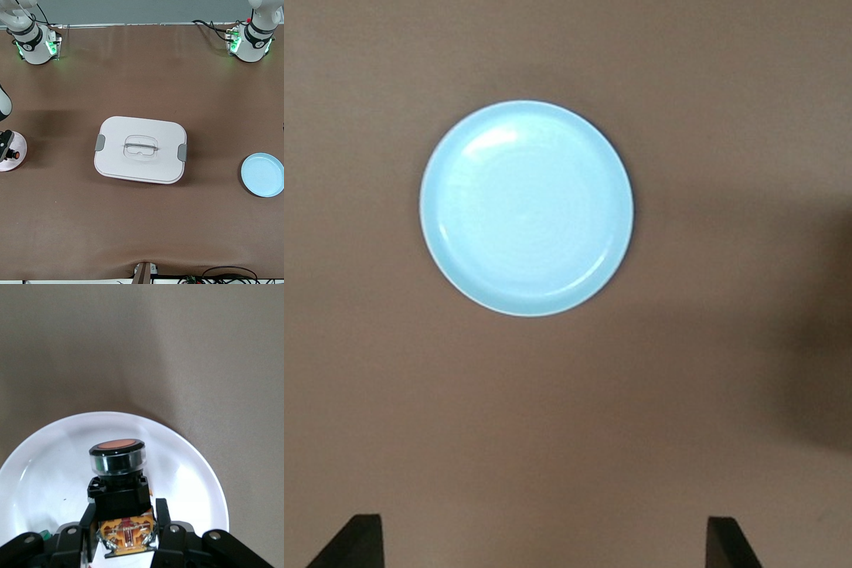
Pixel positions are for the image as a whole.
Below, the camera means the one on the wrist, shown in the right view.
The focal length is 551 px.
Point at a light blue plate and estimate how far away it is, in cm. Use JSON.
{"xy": [528, 207], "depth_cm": 49.4}
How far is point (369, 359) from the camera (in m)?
0.545
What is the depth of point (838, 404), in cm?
55.8
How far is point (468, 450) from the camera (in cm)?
57.8
